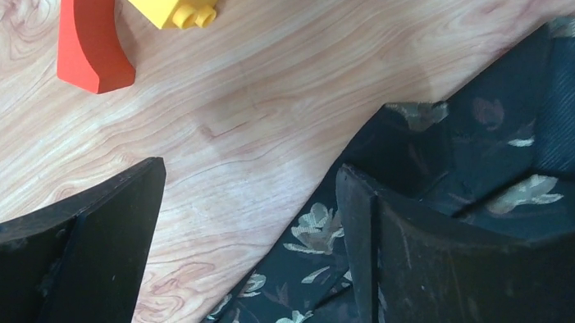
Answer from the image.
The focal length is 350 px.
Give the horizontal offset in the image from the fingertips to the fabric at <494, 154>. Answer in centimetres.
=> right 9.1 cm
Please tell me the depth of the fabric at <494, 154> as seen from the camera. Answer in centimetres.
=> 12.7 cm
